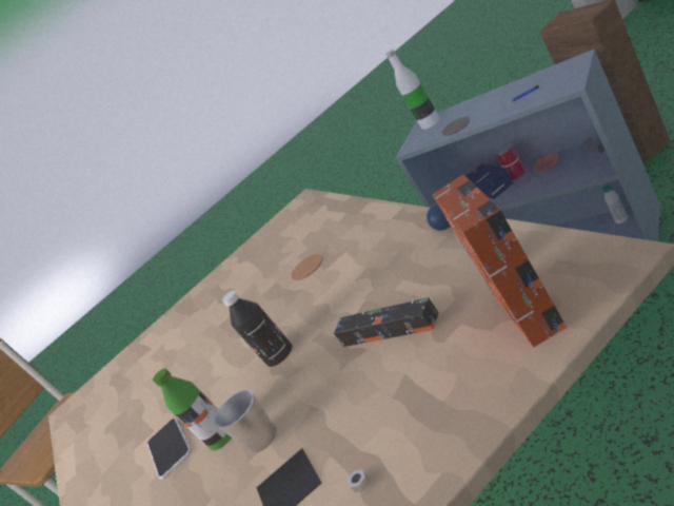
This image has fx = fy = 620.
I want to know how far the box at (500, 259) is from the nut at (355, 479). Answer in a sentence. It comes to 366 mm.
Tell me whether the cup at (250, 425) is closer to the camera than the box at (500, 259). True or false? False
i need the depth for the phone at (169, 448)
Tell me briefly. Around 1215 mm.
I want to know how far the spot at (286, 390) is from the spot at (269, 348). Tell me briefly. Around 107 mm, point to point.
